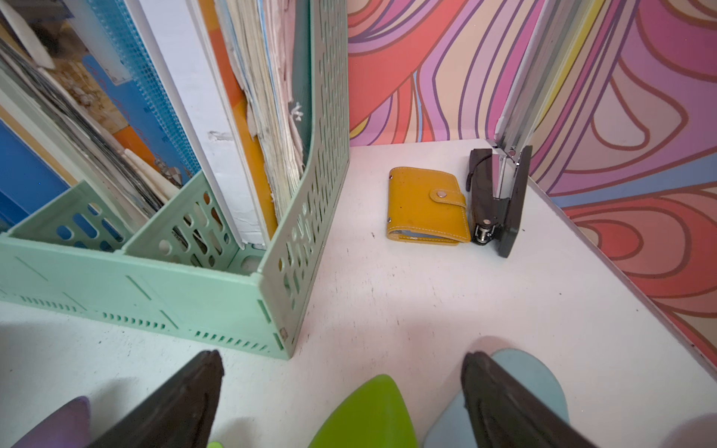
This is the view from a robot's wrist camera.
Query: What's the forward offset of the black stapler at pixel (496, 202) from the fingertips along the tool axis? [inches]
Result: 7.7 in forward.
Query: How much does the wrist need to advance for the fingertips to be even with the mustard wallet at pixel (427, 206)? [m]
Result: 0.199 m from the fingertips.
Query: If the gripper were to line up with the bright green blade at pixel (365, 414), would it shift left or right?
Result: Hmm, right.
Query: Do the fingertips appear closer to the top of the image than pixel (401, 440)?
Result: Yes.
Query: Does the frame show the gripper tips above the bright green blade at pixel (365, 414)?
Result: Yes.
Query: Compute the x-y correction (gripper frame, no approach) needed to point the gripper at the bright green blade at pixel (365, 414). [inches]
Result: Shift 0.4 in to the right and 3.0 in down.
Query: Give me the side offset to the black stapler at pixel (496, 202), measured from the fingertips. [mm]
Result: From here, 163 mm to the right.
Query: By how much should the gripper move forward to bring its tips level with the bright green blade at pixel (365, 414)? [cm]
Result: Approximately 2.5 cm.
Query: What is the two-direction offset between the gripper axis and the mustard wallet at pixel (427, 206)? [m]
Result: To center the mustard wallet at pixel (427, 206) on the tool axis, the gripper moves 0.088 m to the right and 0.022 m down.
